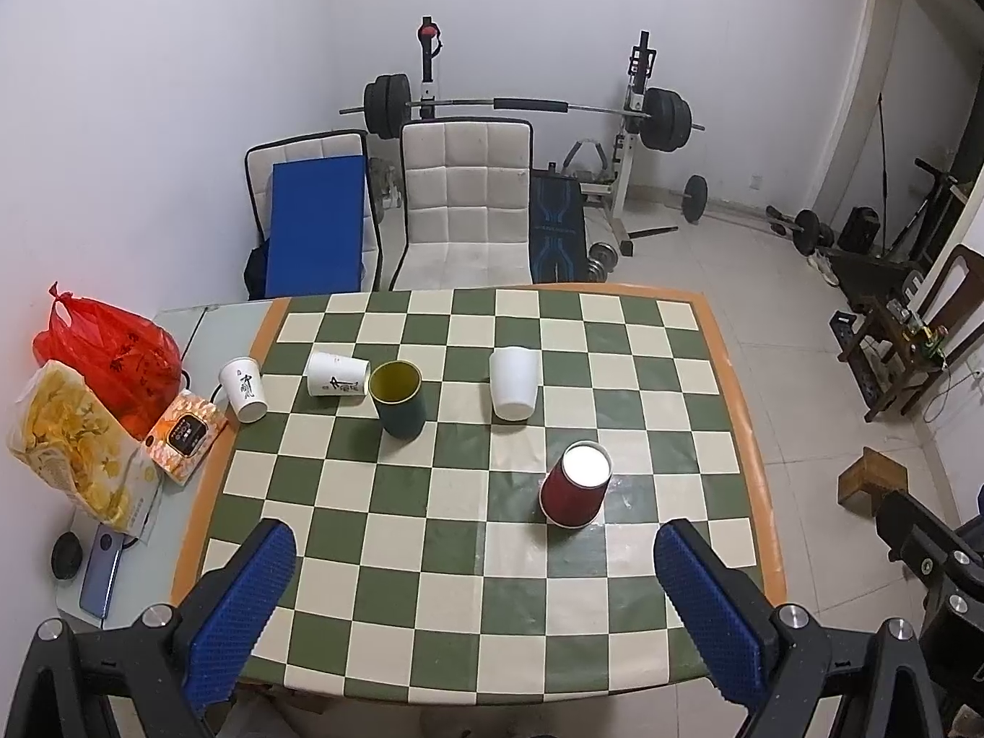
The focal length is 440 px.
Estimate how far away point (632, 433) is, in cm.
64.2
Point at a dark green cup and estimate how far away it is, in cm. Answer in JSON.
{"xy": [395, 383], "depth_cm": 60.2}
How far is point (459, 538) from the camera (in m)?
0.56
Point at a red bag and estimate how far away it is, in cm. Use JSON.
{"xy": [130, 363], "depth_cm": 58.1}
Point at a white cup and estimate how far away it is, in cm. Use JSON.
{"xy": [511, 363], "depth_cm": 63.2}
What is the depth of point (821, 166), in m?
1.96
